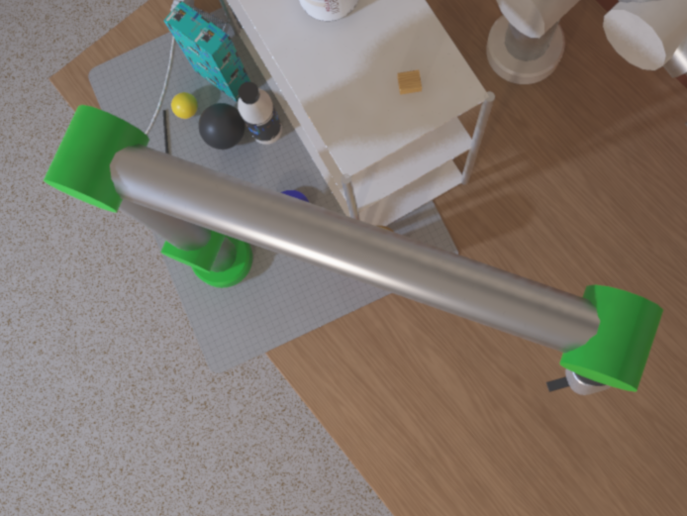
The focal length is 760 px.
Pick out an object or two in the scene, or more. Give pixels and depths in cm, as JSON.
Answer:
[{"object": "box", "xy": [207, 50], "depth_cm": 109.4}, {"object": "ball", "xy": [221, 126], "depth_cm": 118.1}, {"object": "bottle", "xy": [258, 113], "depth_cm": 112.8}]

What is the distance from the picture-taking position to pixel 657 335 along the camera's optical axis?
114.6cm

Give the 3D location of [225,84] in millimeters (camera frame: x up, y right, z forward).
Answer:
(276, -188, 1203)

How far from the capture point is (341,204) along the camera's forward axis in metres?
1.212

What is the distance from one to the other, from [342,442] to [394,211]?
0.366 metres

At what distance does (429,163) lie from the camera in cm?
104.0

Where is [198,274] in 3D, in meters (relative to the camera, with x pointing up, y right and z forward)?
(-0.026, -0.226, 1.177)

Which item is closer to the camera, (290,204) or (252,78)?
(290,204)

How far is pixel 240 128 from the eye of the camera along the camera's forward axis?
119.9cm

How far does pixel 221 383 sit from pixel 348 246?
134.2 cm

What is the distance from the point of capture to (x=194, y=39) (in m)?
1.099

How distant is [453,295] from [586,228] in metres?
0.564

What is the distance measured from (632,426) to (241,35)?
878mm

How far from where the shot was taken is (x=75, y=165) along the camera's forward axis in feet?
2.265

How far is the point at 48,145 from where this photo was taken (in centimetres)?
211.8

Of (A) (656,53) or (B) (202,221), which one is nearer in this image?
(B) (202,221)

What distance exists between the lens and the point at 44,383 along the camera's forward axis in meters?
1.991

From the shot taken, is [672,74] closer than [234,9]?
Yes
